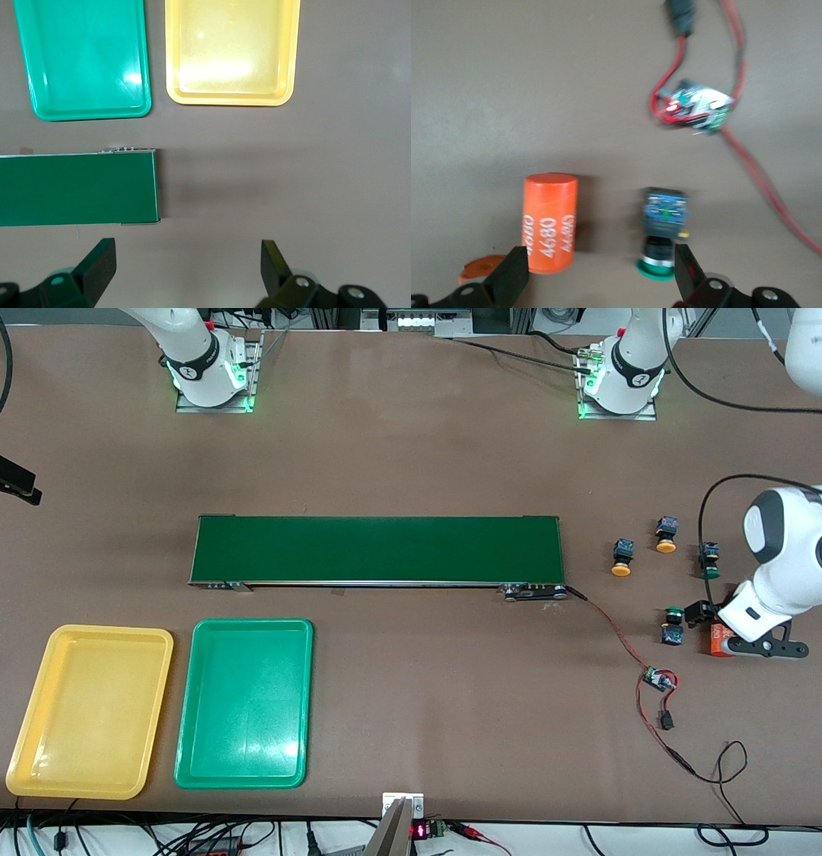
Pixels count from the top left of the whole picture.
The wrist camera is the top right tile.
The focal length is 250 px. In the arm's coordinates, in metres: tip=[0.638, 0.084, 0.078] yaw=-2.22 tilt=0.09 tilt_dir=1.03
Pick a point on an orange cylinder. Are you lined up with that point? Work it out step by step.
Orange cylinder: at (549, 221)
Spot straight below the gripper: (615, 211)
Gap right in the picture ~ -0.048 m
Gap up in the picture ~ 0.007 m (measured in the arm's xy plane; from this camera angle, the point appears below the landing spot)
Picture right, in the arm's axes = (cos(yaw), sin(yaw)) = (cos(-2.22), sin(-2.22)) = (-0.605, -0.797)
Picture up, in the arm's axes = (-sin(yaw), cos(yaw)) = (0.797, -0.605)
Move = gap right * picture right + gap up * picture up = -0.048 * (-0.605, -0.797) + 0.007 * (0.797, -0.605) = (0.035, 0.034) m
Target = tip + move = (0.638, 0.084) + (0.035, 0.034) = (0.673, 0.118) m
Length of the move = sqrt(0.035**2 + 0.034**2) = 0.049 m
Lined up (within 0.02 m)? 0.049 >= 0.02, so no
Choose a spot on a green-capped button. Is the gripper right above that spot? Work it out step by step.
Green-capped button: at (662, 234)
Spot straight below the gripper: (615, 211)
Gap right in the picture ~ 0.044 m
Gap up in the picture ~ -0.015 m
Picture right, in the arm's axes = (cos(yaw), sin(yaw)) = (cos(-2.22), sin(-2.22)) = (-0.605, -0.797)
Picture up, in the arm's axes = (-sin(yaw), cos(yaw)) = (0.797, -0.605)
Move = gap right * picture right + gap up * picture up = 0.044 * (-0.605, -0.797) + (-0.015) * (0.797, -0.605) = (-0.039, -0.026) m
Target = tip + move = (0.638, 0.084) + (-0.039, -0.026) = (0.599, 0.058) m
Length of the move = sqrt((-0.039)**2 + (-0.026)**2) = 0.047 m
Lined up (within 0.02 m)? 0.047 >= 0.02, so no
